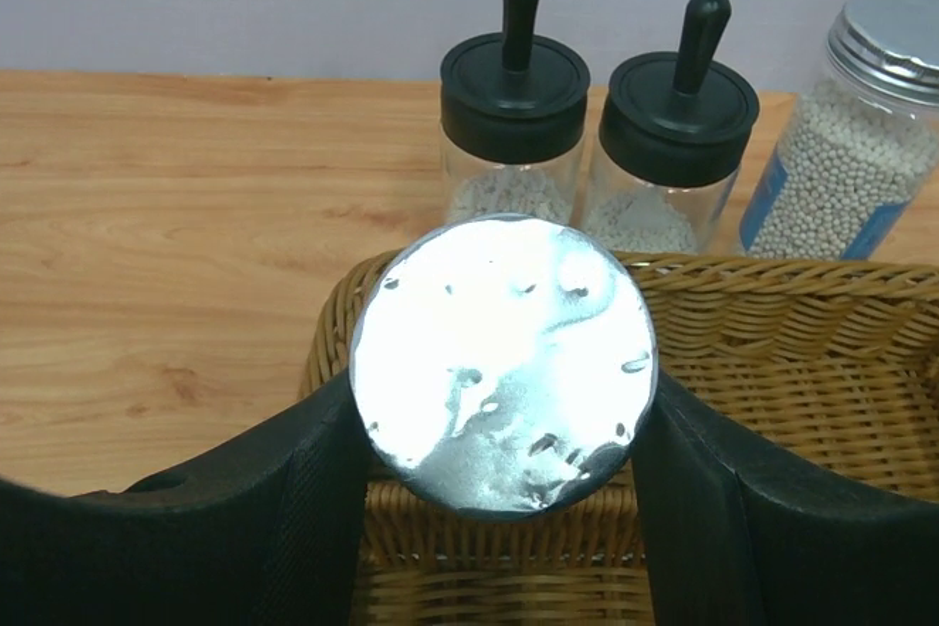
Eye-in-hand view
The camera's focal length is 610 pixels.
The fingertips would draw even with the jar at (919,54) after a forward move of 4.3 inches.
The wicker basket at (881,364) has a depth from the camera of 11.4 inches.
To center on the jar at (919,54), the arm must translate right.
